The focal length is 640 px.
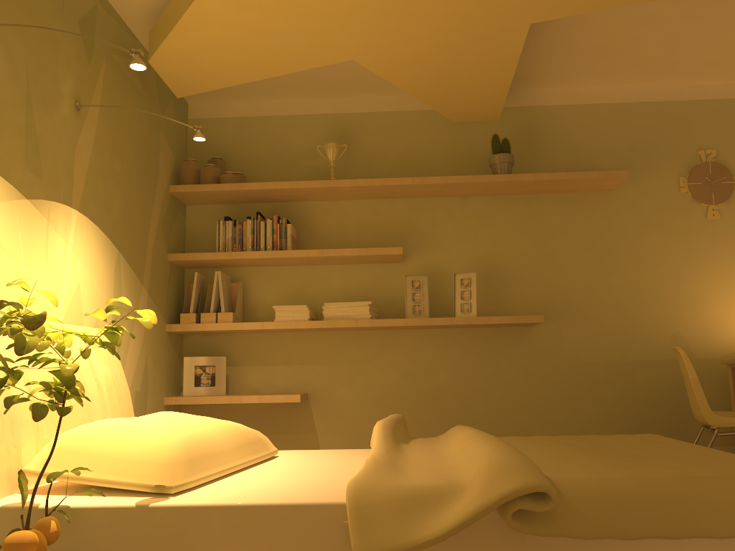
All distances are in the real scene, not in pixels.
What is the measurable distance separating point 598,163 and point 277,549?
3.15 metres

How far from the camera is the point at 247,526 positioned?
155 centimetres

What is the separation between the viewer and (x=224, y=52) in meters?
2.91

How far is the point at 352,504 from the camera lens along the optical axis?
4.96 feet

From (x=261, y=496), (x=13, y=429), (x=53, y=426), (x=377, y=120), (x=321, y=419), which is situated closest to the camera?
(x=261, y=496)

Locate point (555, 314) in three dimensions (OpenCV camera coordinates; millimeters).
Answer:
(1112, 231, 3758)

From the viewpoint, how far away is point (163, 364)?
349 cm

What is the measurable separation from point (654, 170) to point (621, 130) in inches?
12.2

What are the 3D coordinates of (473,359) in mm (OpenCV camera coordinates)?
(622, 491, 3741)

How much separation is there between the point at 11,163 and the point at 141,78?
4.30 feet

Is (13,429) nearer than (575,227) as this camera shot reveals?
Yes

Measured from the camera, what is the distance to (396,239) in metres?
3.86

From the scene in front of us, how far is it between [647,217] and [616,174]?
1.45 feet

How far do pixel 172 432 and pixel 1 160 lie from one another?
3.49 ft

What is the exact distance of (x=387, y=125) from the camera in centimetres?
397

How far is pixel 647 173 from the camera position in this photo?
3.86 meters

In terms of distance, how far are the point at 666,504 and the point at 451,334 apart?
7.55 feet

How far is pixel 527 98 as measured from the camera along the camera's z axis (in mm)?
3958

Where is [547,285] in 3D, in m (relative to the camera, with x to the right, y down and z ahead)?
(1.07, 0.06, 3.78)

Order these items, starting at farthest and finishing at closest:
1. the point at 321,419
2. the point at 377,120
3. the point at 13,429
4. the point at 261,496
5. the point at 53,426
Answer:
the point at 377,120 > the point at 321,419 > the point at 53,426 > the point at 13,429 > the point at 261,496

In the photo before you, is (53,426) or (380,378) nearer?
(53,426)

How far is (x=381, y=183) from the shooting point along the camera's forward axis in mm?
3609

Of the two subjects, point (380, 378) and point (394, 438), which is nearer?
point (394, 438)
